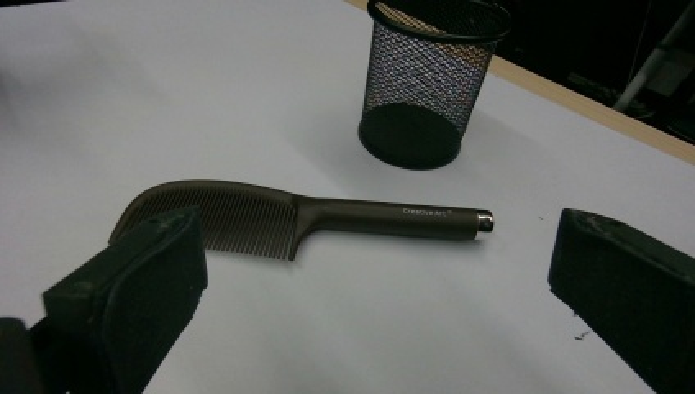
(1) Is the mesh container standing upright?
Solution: Yes, it is upright.
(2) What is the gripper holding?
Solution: The gripper isn't holding anything.
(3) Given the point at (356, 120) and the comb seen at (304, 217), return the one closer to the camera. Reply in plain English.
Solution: It's the comb seen at (304, 217).
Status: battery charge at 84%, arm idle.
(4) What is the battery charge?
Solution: The battery charge is 84%.
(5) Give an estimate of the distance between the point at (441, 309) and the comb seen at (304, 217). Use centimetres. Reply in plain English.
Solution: ~9.1 cm
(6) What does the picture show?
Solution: A dark comb with a handle lies on a white surface near a black mesh cup, with two dark gripper fingers in the foreground.
